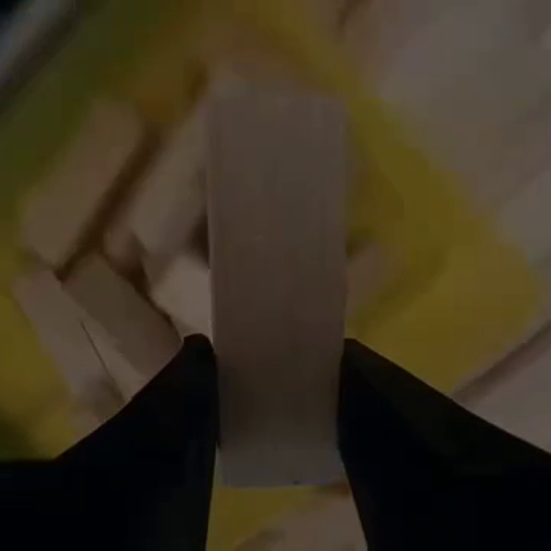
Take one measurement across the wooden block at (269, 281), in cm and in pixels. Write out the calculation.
True size: about 2.5 cm
Opposite edges: (213, 281), (343, 281)
Size in pixels = 343 - 213 = 130 px
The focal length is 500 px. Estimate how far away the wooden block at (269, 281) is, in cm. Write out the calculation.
Distance from the camera = focal length * true size / size in pixels = 500 * 2.5 / 130 = 9.6 cm
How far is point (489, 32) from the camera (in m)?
0.214
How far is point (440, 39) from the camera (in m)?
0.216
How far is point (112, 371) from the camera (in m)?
0.240
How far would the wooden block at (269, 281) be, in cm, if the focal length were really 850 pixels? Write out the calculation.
Distance from the camera = focal length * true size / size in pixels = 850 * 2.5 / 130 = 16.3 cm
